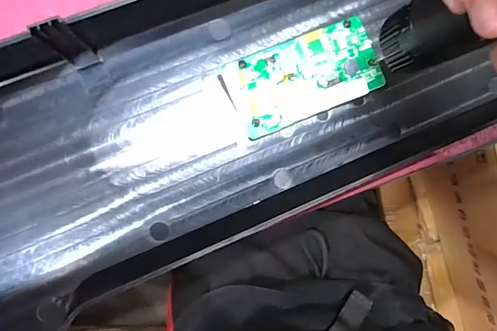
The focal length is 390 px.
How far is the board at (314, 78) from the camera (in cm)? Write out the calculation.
Edges: (234, 105), (374, 48)
True size ≈ 9.6 cm
Size in the image = √((374 − 234)² + (105 − 48)²) = 151 px
Depth = focal length × true size ÷ size in the image = 390 × 9.6 ÷ 151 = 24.8 cm
